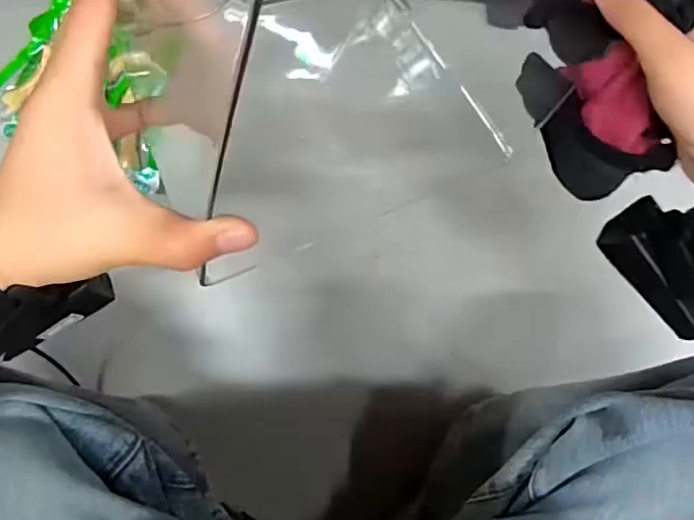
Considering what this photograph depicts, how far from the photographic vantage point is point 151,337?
63.0 cm

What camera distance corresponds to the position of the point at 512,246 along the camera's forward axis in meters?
0.64

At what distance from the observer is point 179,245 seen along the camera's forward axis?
21.3 cm

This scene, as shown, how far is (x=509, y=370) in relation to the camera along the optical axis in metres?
0.66

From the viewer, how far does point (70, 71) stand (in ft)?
0.70

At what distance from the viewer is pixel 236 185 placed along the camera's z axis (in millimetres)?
660

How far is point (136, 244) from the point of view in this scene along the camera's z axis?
21.5 cm

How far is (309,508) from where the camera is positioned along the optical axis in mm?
652

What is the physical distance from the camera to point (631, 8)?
228 millimetres
